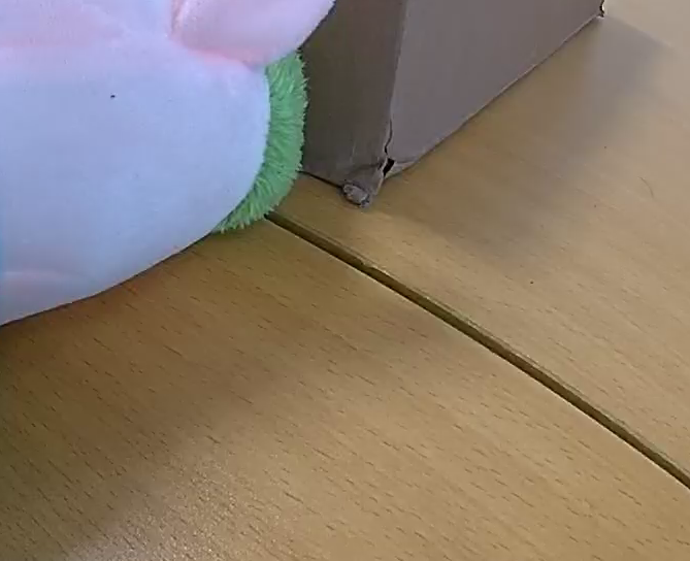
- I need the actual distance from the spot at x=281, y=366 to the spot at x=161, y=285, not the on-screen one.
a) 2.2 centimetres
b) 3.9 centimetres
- b)
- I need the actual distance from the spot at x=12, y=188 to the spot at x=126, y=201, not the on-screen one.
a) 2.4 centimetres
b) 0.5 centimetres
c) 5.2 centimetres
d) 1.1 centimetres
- a)
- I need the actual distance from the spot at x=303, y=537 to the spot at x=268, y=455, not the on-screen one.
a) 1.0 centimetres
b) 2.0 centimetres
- b)
